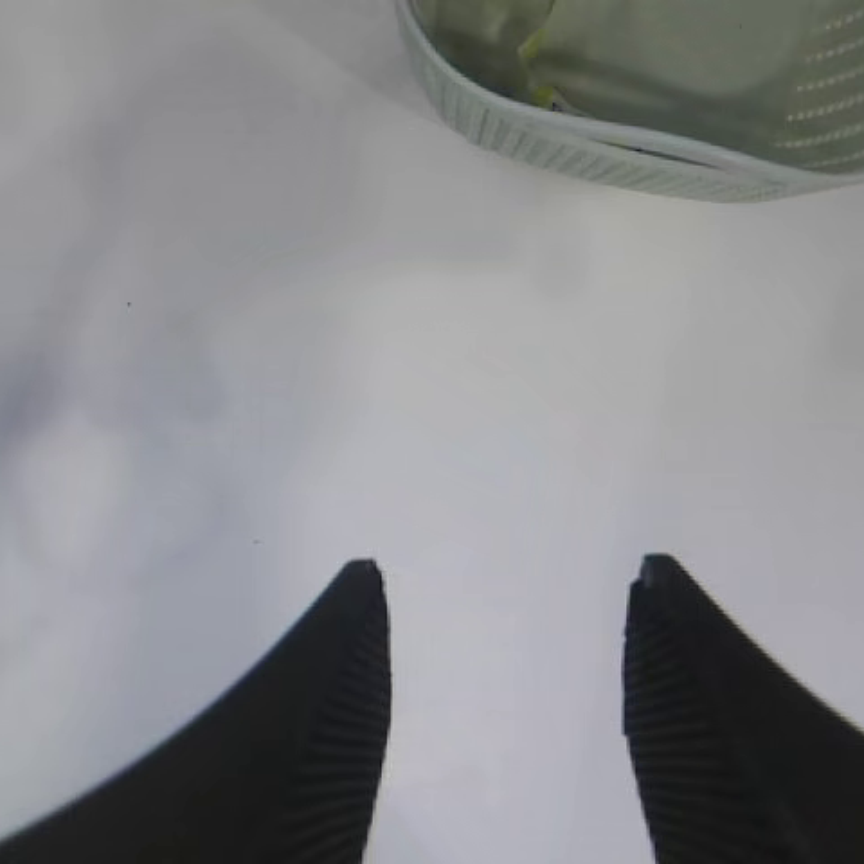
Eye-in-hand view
<question>If the gripper were to line up with the basket located at 692,144, would it shift left or right?</question>
<answer>Easy: right.</answer>
<question>For the gripper to line up with the basket located at 692,144, what vertical move in the gripper's own frame is needed? Use centimeters.</question>
<answer>Just 4.0 centimeters up.</answer>
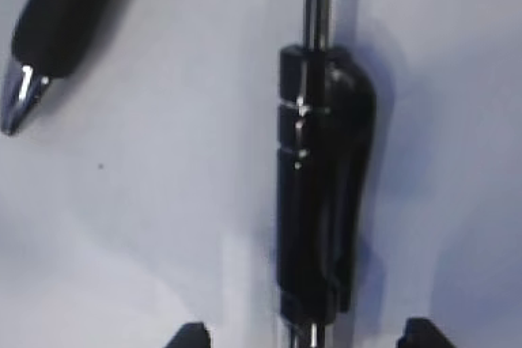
<question>For the gripper to line up with the black pen located at 310,282, what vertical move in the gripper's own frame is needed? Use centimeters.</question>
<answer>Just 1.2 centimeters up.</answer>
